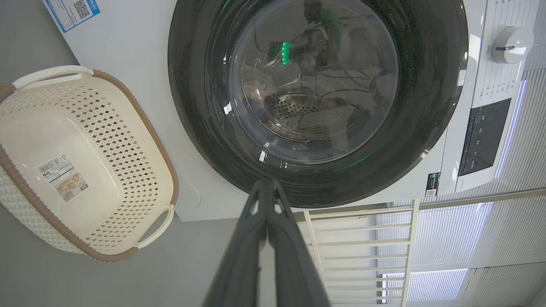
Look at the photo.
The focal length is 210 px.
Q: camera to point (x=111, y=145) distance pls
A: 412 millimeters
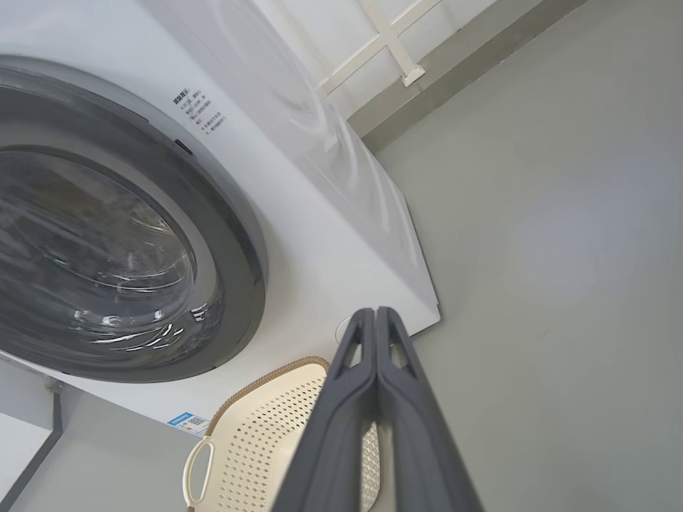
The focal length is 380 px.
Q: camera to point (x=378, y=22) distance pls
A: 953 millimeters
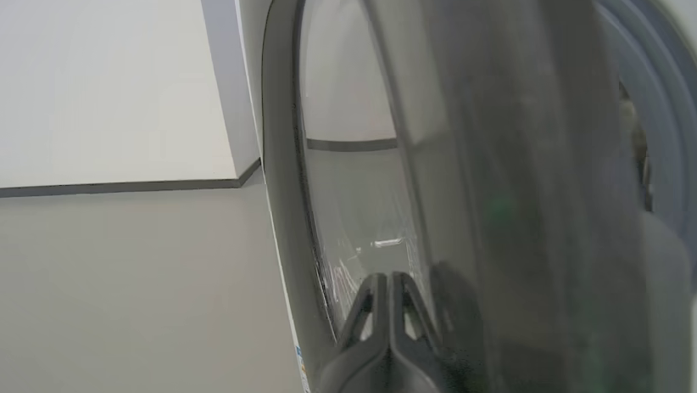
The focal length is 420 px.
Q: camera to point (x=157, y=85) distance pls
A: 1331 millimeters
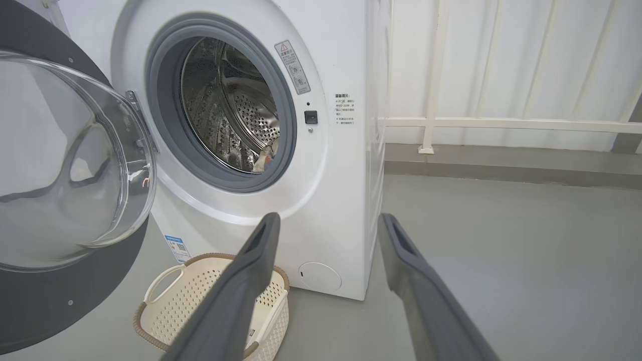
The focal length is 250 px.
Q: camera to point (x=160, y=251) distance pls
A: 791 millimeters
